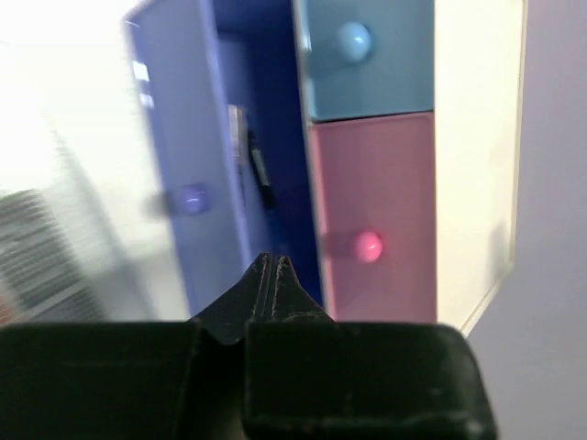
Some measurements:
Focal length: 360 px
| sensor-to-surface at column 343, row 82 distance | 7.6 inches. |
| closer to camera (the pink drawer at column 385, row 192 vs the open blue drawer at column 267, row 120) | The pink drawer. |
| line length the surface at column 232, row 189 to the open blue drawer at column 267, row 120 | 4.6 inches. |
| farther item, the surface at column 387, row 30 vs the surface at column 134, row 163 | The surface at column 134, row 163. |
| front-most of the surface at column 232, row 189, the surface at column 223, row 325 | The surface at column 223, row 325. |
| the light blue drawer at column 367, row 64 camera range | 7.1 inches. |
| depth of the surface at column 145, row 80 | 8.9 inches. |
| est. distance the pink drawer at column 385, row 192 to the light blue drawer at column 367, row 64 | 2.6 inches. |
